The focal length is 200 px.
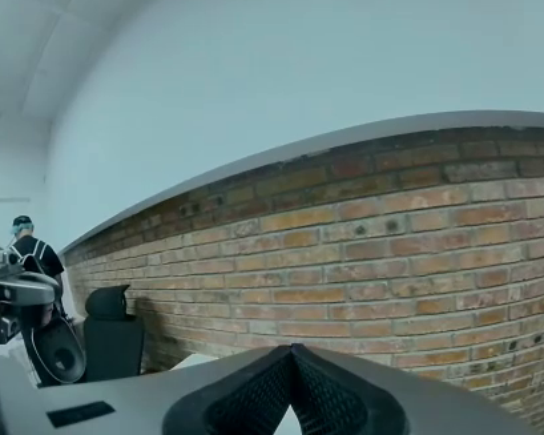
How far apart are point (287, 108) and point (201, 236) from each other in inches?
21.18

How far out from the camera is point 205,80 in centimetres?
57.8

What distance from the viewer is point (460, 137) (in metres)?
0.403

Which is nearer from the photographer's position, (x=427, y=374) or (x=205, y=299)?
(x=427, y=374)

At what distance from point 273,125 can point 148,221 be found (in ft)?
2.547

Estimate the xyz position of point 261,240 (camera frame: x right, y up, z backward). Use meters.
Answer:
(-0.035, -0.072, -0.647)

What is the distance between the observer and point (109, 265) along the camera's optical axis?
3.726ft

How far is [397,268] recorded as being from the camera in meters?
0.470

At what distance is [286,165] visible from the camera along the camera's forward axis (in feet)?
2.017

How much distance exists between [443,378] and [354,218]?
591mm

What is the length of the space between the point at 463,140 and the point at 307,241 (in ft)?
1.740

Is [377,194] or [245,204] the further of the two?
[245,204]

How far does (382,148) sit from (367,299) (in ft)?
1.400

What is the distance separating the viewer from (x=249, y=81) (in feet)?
1.681

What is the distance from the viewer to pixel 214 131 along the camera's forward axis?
21.80 inches

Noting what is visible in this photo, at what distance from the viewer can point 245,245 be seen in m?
0.673

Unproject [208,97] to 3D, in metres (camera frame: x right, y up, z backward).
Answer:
(-0.194, 0.362, -0.570)

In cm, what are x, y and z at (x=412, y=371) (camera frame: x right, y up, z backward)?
(42.8, -46.1, -41.5)

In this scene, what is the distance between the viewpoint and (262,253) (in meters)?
0.643

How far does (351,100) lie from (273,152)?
8.66 inches
